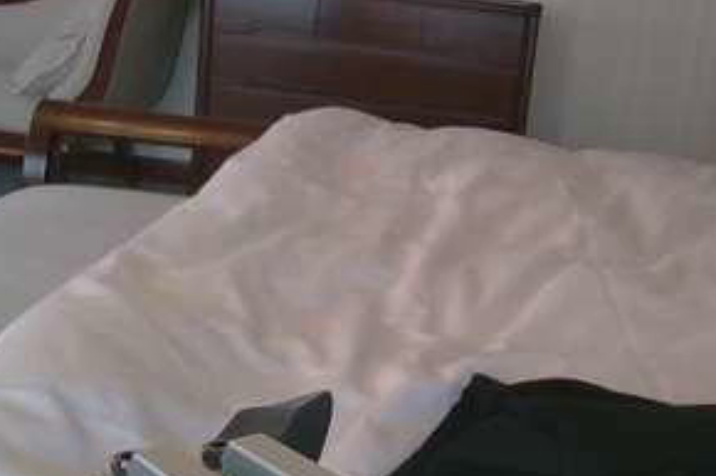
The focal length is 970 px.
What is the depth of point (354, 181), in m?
1.364
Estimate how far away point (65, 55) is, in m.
3.094
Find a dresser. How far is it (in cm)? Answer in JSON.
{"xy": [297, 40], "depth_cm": 327.8}
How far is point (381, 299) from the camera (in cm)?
87.7
